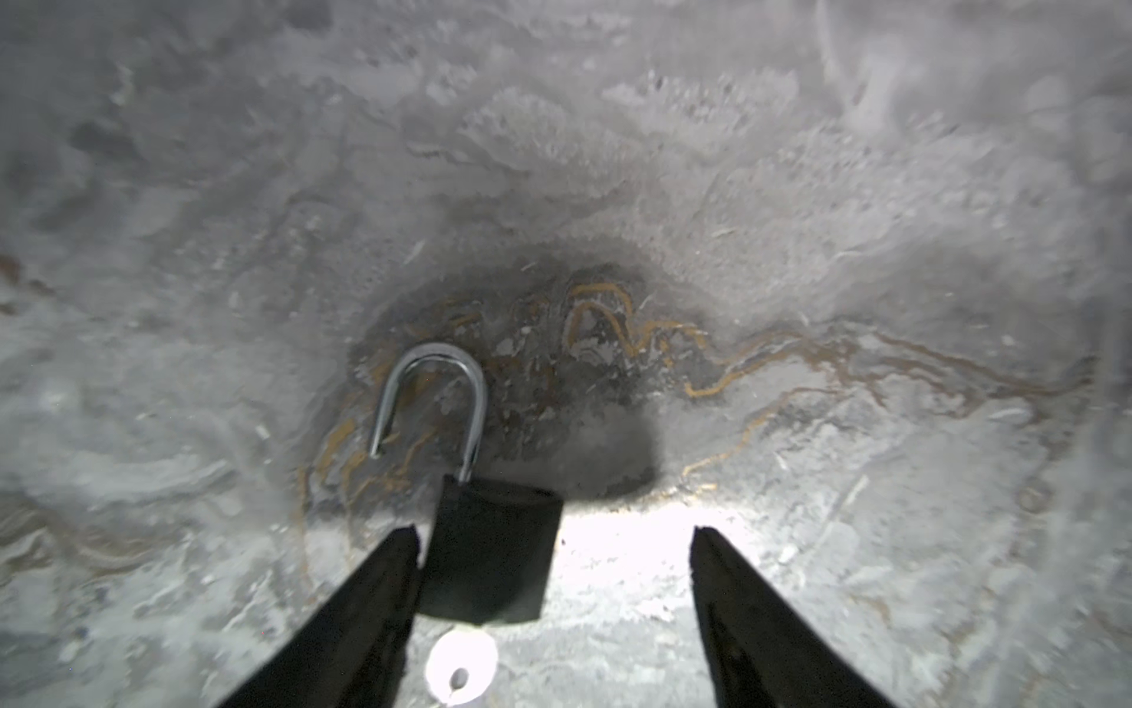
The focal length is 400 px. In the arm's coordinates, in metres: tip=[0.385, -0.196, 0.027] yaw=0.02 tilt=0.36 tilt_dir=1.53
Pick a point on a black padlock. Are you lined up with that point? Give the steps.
Black padlock: at (493, 539)
Spot straight below the gripper: (551, 533)
Offset right in the picture ≈ -0.015 m
Offset up in the picture ≈ 0.000 m
Picture right, in the arm's axes = (cos(yaw), sin(yaw)) = (cos(0.02), sin(0.02)) = (1.000, 0.020)
Picture up, in the arm's axes = (-sin(yaw), cos(yaw)) = (-0.020, 1.000)
Move = offset right × picture right + offset up × picture up = -0.015 × (1.000, 0.020) + 0.000 × (-0.020, 1.000) = (-0.015, 0.000) m
Target = tip + move = (0.385, -0.196) + (-0.015, 0.000) = (0.370, -0.196) m
Distance to move = √((-0.015)² + 0.000²) = 0.015 m
Lined up (within 0.02 m)? 0.015 < 0.02, so yes
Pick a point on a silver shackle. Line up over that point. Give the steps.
Silver shackle: at (434, 350)
Spot straight below the gripper: (551, 533)
Offset right in the picture ≈ -0.030 m
Offset up in the picture ≈ 0.046 m
Picture right, in the arm's axes = (cos(yaw), sin(yaw)) = (cos(0.02), sin(0.02)) = (1.000, 0.020)
Picture up, in the arm's axes = (-sin(yaw), cos(yaw)) = (-0.020, 1.000)
Move = offset right × picture right + offset up × picture up = -0.030 × (1.000, 0.020) + 0.046 × (-0.020, 1.000) = (-0.031, 0.045) m
Target = tip + move = (0.385, -0.196) + (-0.031, 0.045) = (0.354, -0.151) m
Distance to move = √((-0.031)² + 0.045²) = 0.055 m
Lined up already (within 0.02 m)? 0.055 ≥ 0.02, so no
